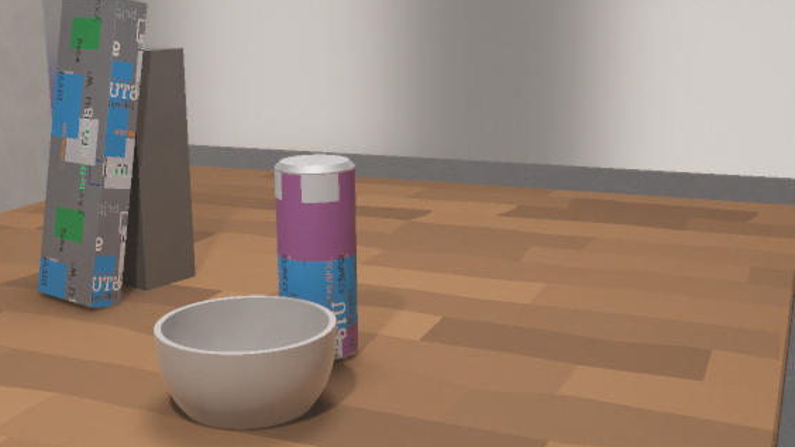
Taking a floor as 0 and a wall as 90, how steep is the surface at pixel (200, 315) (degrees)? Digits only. 88
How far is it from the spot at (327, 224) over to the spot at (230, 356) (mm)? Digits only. 131
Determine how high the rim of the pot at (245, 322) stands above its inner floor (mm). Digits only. 46
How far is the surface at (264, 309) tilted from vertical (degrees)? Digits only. 2
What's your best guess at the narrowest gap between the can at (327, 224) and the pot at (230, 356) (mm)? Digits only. 11
